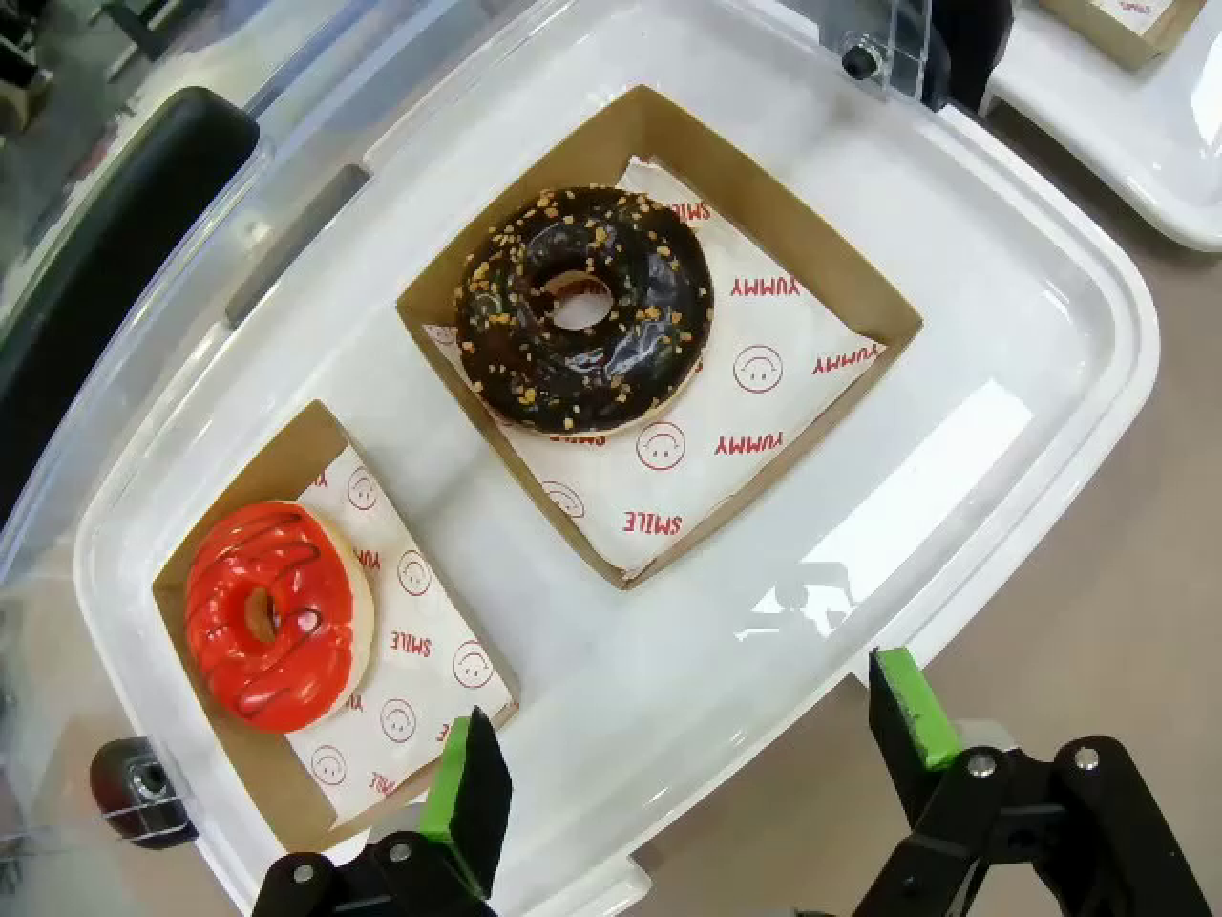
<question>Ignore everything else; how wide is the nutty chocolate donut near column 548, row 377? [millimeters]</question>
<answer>90 millimeters</answer>
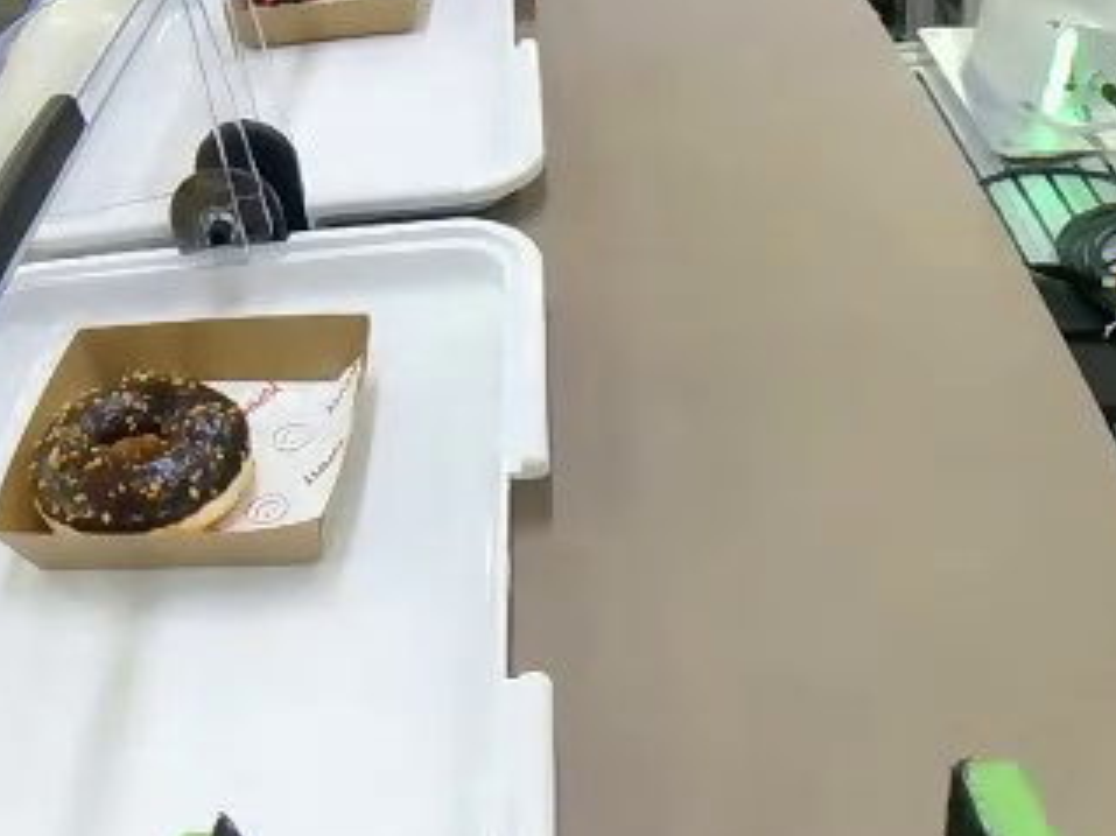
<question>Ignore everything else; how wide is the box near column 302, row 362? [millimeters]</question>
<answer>145 millimeters</answer>
